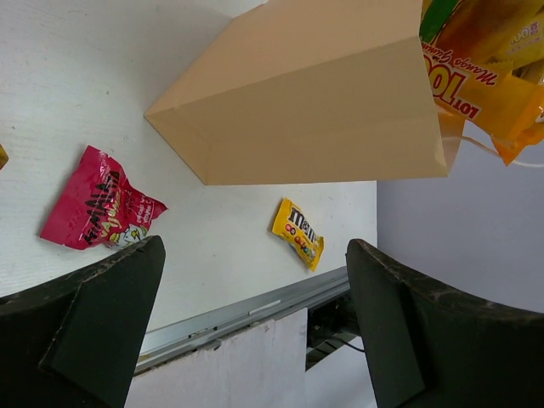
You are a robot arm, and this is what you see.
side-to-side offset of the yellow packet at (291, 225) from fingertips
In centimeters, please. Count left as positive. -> -4.4
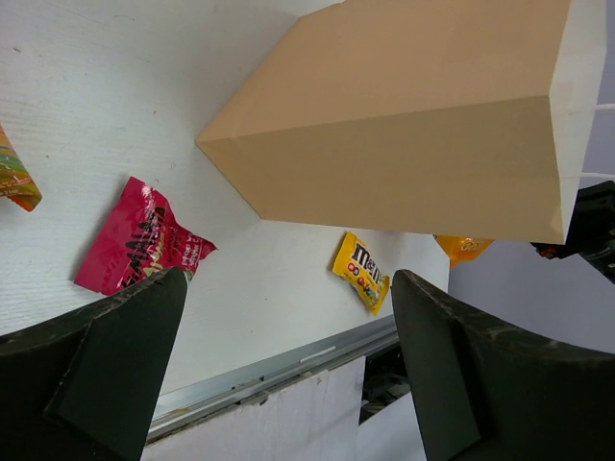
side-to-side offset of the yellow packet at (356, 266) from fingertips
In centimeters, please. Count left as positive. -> -7.8
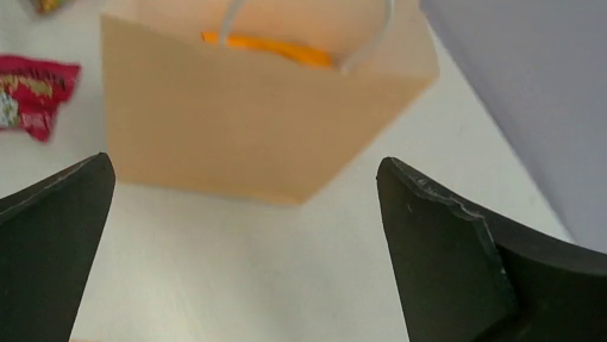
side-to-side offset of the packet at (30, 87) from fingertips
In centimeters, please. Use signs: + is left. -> 23.3
